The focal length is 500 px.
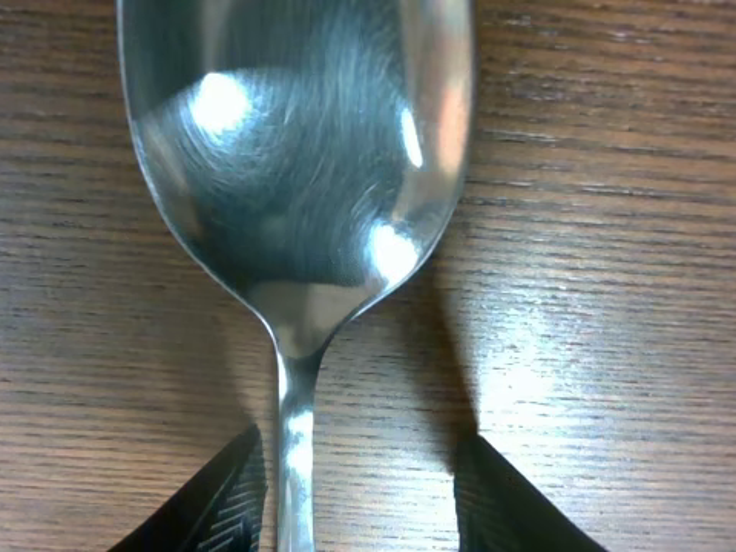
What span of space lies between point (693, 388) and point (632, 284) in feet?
0.09

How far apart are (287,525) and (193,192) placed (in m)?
0.07

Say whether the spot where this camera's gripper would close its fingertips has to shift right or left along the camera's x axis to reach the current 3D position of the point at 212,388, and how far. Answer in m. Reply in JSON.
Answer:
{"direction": "left", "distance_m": 0.025}

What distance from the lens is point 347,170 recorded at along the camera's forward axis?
65mm

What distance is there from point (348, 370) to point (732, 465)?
80 mm

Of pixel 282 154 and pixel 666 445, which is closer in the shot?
pixel 282 154

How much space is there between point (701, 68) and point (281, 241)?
0.06 metres

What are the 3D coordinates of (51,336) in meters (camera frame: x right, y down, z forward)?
(-0.054, 0.010, 0.083)

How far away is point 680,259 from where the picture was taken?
81 mm

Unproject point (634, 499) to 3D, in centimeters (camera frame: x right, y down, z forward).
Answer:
(5.5, 4.6, 10.4)

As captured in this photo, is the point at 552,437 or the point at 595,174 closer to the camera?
the point at 595,174

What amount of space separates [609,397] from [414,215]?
5.4cm

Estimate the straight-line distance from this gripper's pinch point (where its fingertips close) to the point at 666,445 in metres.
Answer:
0.06

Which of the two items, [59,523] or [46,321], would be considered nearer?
[46,321]

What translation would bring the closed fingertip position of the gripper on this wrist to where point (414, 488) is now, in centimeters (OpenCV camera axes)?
(1.2, 0.8, 0.6)

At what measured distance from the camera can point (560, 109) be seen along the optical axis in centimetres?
7.0

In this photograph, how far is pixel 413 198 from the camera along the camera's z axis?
68mm

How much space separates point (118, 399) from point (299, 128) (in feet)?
0.20

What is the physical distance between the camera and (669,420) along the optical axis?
95 mm

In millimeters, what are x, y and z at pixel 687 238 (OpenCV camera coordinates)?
(50, -6, 79)

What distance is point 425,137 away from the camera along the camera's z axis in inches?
2.56

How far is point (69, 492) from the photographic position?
0.325ft

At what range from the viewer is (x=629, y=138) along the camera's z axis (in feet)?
0.24

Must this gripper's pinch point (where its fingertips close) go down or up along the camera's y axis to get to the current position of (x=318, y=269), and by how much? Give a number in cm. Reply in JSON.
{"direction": "up", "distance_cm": 3.5}

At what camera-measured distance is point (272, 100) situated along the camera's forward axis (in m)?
0.06
